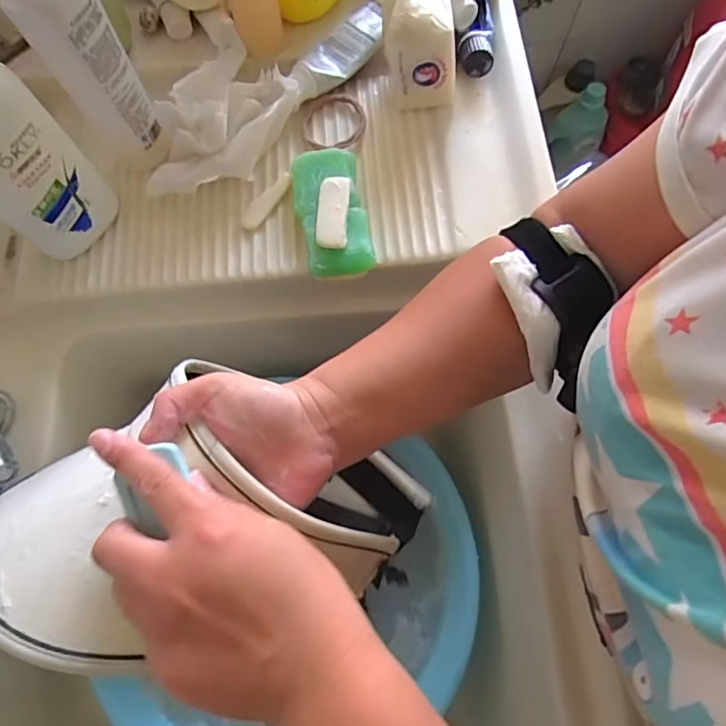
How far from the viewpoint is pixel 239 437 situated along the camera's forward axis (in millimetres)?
288

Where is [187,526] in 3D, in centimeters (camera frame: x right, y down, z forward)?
(-7.7, 7.1, 23.8)

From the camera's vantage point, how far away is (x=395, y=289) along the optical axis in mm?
455

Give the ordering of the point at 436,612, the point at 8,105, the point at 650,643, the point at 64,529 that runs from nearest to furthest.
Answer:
the point at 650,643 → the point at 64,529 → the point at 8,105 → the point at 436,612

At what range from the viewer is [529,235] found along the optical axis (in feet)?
1.058

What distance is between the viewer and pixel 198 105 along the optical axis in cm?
42.7

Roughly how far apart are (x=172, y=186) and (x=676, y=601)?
422 mm

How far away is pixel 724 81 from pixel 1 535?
41.1 cm

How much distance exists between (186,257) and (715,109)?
1.161 feet

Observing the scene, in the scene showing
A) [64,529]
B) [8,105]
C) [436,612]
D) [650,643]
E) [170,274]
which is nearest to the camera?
[650,643]

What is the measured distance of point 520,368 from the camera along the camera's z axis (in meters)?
0.326

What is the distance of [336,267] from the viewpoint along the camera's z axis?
15.89 inches

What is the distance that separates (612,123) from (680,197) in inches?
58.03

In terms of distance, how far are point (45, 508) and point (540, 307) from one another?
0.299 meters

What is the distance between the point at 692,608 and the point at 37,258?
0.492 metres

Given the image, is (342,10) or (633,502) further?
(342,10)

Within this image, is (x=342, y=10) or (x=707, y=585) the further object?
(x=342, y=10)

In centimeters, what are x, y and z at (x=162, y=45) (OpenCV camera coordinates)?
(-18.7, -29.6, 49.0)

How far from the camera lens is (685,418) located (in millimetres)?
197

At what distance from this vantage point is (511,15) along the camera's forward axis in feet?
1.596

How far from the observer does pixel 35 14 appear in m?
0.323

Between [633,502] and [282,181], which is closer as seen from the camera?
[633,502]

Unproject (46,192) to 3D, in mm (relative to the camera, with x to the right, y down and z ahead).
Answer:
(-228, -123, 380)
